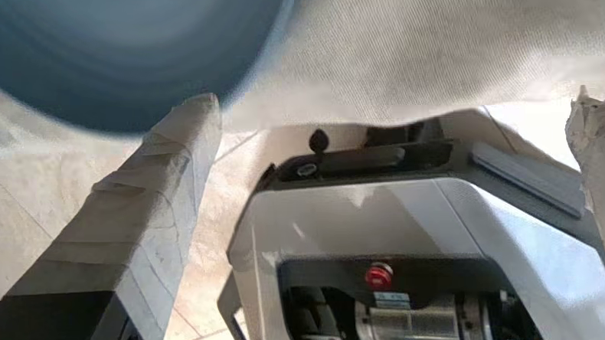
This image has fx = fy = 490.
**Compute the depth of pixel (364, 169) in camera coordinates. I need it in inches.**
roughly 19.3in

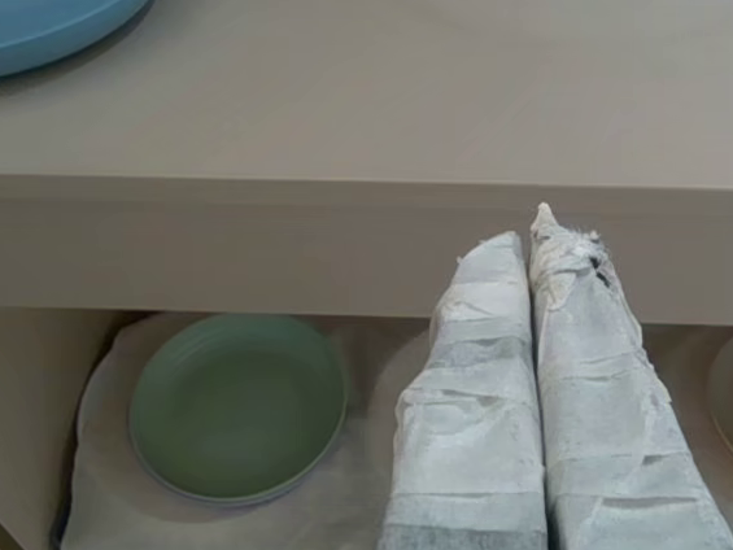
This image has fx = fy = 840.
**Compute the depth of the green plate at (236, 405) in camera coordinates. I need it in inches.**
roughly 30.5in

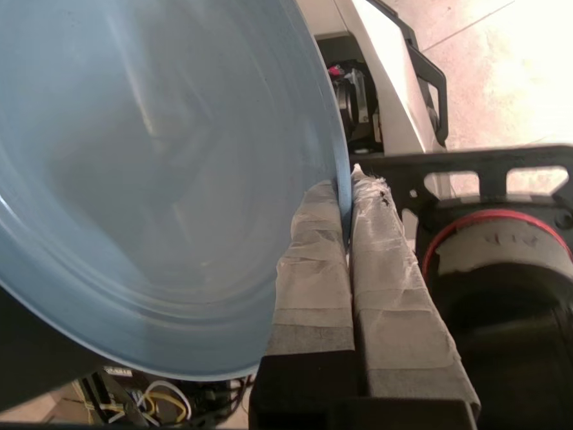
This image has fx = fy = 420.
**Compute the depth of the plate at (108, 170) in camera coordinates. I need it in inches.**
roughly 8.1in

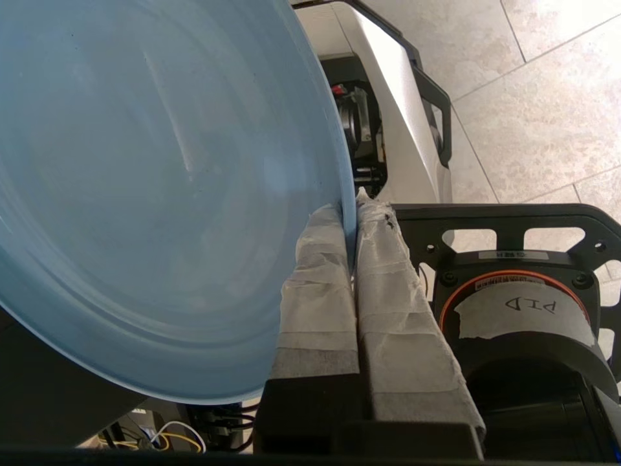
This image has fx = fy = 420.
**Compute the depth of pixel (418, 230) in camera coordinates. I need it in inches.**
roughly 11.5in

